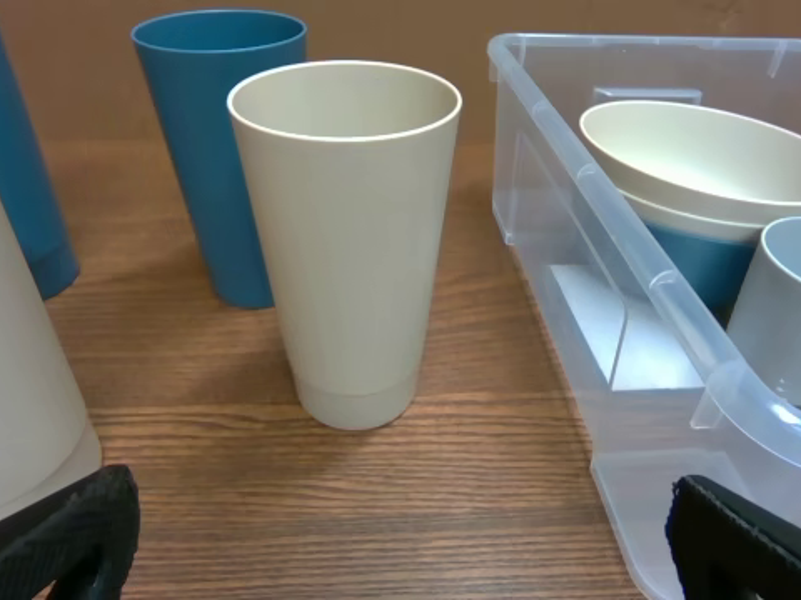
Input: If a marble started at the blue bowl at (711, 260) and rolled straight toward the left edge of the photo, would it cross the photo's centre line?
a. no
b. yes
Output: b. yes
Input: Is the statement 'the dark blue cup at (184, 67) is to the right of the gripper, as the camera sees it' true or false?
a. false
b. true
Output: a. false
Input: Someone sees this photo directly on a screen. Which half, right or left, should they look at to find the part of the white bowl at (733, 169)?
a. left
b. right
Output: b. right
